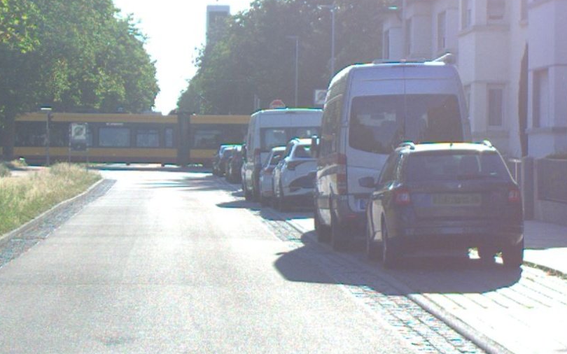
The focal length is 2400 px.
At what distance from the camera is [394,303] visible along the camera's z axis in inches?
933

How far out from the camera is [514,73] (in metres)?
69.8

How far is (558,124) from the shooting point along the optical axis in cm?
5862

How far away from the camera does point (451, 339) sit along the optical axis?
19.3 metres

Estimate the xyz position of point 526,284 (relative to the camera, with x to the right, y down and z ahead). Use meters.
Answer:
(2.70, 1.19, 26.85)

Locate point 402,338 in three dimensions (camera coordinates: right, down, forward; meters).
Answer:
(0.95, 1.30, 19.35)

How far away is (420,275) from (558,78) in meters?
30.5

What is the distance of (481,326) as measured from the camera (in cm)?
2057

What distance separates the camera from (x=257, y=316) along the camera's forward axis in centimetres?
2095

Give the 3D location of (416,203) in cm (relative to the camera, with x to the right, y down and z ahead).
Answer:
(155, 31, 2797)

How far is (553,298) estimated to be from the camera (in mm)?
24360

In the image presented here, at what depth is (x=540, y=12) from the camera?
68.0 metres

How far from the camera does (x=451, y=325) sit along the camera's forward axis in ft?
69.1
